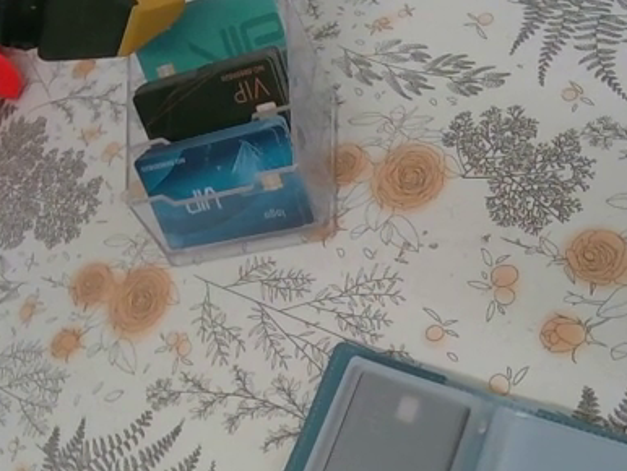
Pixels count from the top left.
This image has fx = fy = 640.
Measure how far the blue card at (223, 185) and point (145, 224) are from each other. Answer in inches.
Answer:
2.1 in
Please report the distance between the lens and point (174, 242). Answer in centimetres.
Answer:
37.3 cm
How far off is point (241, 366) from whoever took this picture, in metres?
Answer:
0.335 m
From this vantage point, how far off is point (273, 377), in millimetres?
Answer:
325 mm
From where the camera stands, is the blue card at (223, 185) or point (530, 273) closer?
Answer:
point (530, 273)
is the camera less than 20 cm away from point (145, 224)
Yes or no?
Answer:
no
